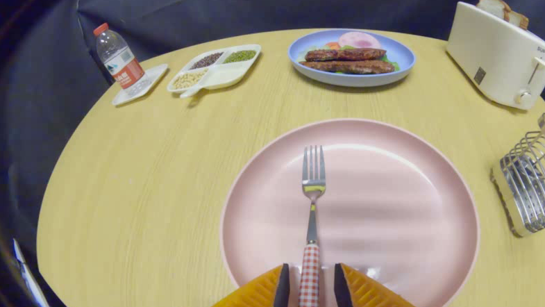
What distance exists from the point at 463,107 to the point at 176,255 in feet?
1.336

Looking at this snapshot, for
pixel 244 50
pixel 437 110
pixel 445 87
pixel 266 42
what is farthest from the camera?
pixel 266 42

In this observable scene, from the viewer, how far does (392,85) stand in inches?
10.81

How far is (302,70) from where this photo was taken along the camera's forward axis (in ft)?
0.946

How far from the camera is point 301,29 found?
46.6 centimetres

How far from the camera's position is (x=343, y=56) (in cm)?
27.8

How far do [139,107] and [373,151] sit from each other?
421 mm

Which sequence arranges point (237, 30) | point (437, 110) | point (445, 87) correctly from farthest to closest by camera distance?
1. point (237, 30)
2. point (445, 87)
3. point (437, 110)

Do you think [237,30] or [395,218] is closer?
[395,218]

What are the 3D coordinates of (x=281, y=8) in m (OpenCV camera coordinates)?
(-0.002, -0.465, 0.496)

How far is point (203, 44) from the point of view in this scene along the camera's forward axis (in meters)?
0.531

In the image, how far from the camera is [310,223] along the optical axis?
16.1 cm

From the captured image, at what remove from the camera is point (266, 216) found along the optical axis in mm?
176

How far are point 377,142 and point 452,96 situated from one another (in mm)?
193

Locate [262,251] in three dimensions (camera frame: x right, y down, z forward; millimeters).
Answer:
(-10, 85, 156)

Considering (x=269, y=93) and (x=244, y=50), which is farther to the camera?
(x=244, y=50)

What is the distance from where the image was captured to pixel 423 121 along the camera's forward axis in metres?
0.219

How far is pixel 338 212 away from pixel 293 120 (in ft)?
0.446

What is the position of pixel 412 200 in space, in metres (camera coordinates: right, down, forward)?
(0.115, 0.044, 0.156)

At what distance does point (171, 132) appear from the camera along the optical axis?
0.292m

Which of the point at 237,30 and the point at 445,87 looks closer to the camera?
the point at 445,87

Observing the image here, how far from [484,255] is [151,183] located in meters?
0.358

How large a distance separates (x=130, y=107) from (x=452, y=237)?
1.815 ft
